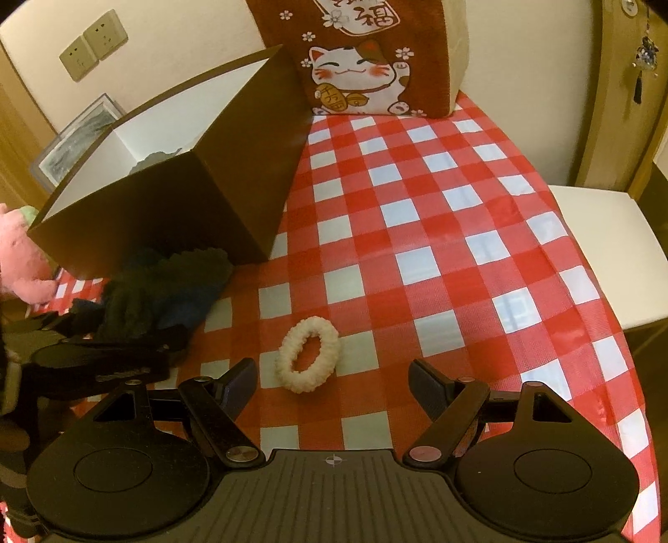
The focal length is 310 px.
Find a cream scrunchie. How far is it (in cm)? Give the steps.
Position in the image: (297, 381)
Opposite edges: (292, 391), (324, 318)
Apparent size = sqrt((324 - 292)^2 + (391 - 318)^2) = 80 px
Actual size: about 5.1 cm
Distance from the camera = focal length * actual size / apparent size = 310 * 5.1 / 80 = 19.8 cm
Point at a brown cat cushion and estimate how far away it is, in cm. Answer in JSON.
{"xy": [365, 57], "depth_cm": 27.9}
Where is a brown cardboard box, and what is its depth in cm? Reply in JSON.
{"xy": [237, 123], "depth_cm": 20.7}
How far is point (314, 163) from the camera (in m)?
0.323
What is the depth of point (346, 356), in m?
0.201
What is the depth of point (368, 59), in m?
0.280
